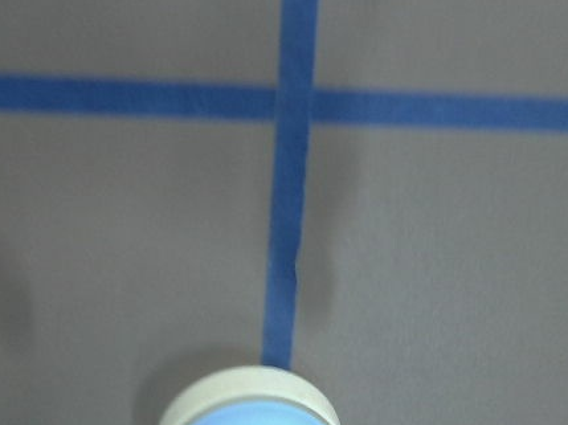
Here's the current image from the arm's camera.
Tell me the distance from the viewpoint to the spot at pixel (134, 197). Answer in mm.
174 mm
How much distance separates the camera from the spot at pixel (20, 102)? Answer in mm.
162 mm
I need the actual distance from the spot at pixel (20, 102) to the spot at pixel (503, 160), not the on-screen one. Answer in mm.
139 mm
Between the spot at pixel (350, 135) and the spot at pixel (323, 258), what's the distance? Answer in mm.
38 mm
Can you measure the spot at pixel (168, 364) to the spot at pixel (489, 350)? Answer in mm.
104 mm
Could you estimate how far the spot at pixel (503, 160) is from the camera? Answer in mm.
186 mm
